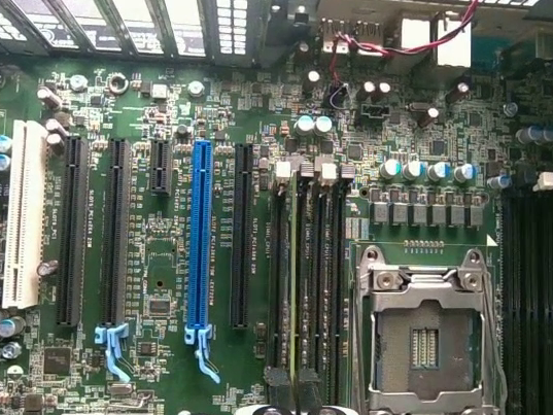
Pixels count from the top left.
<question>Give a pixel on the empty CPU socket, and its distance along the optical axis in mm. If something is missing from the image, reply "NOT_FOUND".</question>
<answer>[422, 336], 208 millimetres</answer>
